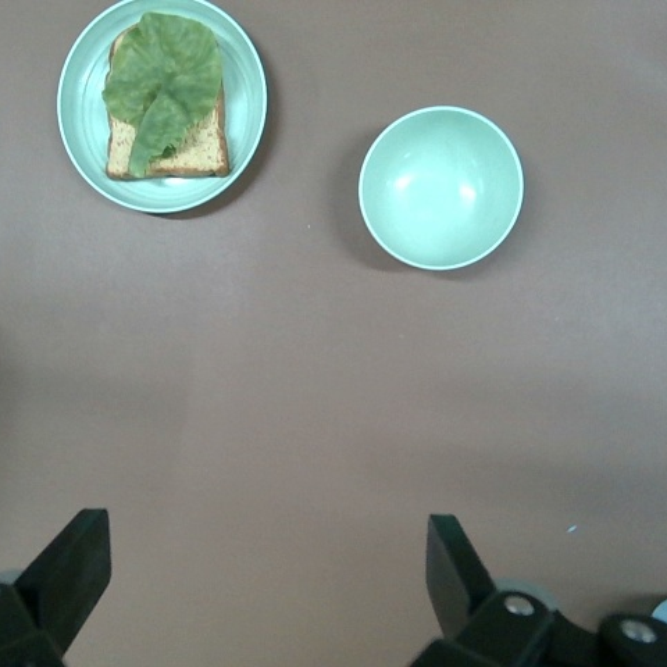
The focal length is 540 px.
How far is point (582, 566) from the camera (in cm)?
51.0
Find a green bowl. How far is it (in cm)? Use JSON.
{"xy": [442, 179], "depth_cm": 49.0}
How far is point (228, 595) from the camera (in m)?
0.54
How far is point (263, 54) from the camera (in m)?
0.51
